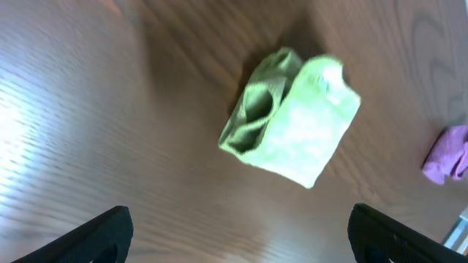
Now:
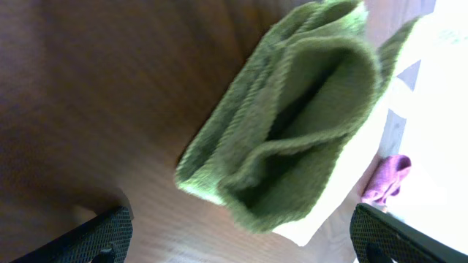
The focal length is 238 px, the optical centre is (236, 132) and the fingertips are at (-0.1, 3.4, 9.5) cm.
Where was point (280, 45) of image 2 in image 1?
[254, 79]
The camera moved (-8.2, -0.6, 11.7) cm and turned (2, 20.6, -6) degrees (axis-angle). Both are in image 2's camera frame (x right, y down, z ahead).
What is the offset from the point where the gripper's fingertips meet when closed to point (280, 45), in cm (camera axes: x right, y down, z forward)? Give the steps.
In image 1: (254, 79)
Lens distortion: small
Corrected for the turn = (254, 79) rotated by (-2, -20.6, 6) degrees = (172, 84)
Parallax in x = 172 - 280 = -108 px
Pixels from centre = 172 - 236 = -64 px
Depth = (focal length * move right - pixels from centre * move ahead) / parallax = (238 * (-8.2) - (-64) * 11.7) / (-108) = (-1951.6 - (-748.8)) / (-108) = -1202.8 / (-108) = 11.1 cm
Right of the camera = (x - centre x) * depth / focal length = (280 - 236) * 11.1 / 238 = 2.1 cm
Down from the camera = (y - centre y) * depth / focal length = (45 - 132) * 11.1 / 238 = -4.1 cm
From the fingertips = (right, down, depth) - fingertips = (2.1, -4.1, 11.1) - (-0.1, 3.4, 9.5) = (2.2, -7.5, 1.6) cm
Between the fingers? no
